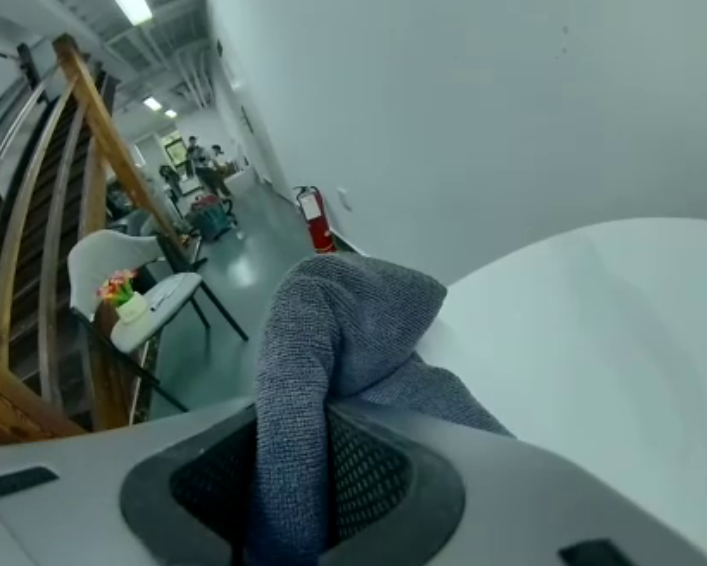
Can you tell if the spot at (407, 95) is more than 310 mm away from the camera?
yes
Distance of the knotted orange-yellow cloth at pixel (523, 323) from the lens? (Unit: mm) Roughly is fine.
no knotted orange-yellow cloth in view
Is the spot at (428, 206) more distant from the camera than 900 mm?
no
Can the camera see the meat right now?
no
